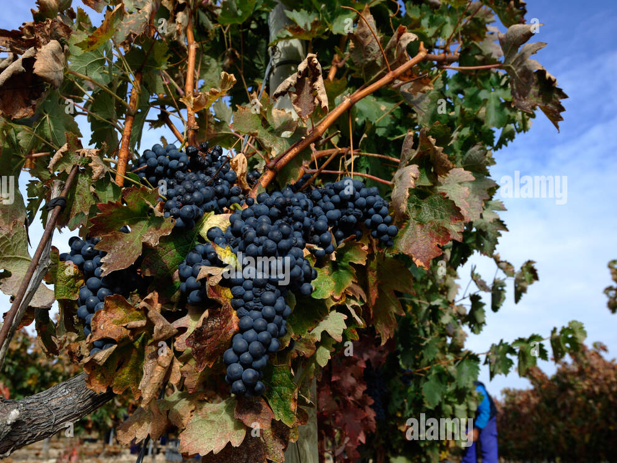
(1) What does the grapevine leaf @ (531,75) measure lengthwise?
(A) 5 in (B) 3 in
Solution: A
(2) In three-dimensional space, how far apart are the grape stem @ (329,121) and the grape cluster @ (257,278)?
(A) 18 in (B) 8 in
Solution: B
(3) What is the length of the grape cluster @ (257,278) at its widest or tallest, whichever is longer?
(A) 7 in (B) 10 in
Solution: A
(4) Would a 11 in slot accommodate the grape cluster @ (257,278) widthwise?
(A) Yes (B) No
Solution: A
